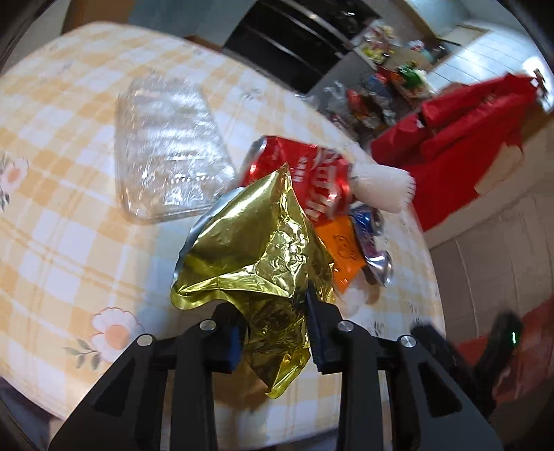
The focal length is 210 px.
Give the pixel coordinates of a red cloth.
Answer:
[464, 139]

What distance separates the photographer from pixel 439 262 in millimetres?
863

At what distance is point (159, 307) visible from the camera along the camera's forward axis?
124 mm

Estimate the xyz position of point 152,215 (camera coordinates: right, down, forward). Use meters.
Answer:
(-0.097, -0.012, 0.147)

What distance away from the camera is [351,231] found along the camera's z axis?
0.900ft

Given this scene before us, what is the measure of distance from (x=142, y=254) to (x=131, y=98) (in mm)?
180

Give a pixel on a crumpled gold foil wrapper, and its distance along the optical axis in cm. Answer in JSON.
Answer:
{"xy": [256, 250], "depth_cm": 9.5}

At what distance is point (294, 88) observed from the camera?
1.663m

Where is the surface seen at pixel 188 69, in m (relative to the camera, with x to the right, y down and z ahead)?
(-0.143, -0.265, 0.255)

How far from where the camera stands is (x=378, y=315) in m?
0.267

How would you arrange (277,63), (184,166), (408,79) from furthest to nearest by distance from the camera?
(277,63)
(408,79)
(184,166)

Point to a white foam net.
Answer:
(384,187)

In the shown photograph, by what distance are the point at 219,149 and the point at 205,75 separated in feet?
0.634

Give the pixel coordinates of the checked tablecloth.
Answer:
(62, 208)

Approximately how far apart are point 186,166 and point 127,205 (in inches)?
2.61

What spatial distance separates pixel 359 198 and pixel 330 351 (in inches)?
9.32

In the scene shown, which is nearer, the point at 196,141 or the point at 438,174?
the point at 196,141

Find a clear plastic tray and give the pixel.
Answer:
(170,153)

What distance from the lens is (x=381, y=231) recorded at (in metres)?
0.297

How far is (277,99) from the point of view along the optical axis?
36.9 cm

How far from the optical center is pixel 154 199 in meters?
0.153

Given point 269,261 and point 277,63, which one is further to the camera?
point 277,63

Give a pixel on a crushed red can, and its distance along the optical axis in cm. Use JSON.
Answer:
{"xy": [298, 170], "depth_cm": 17.1}
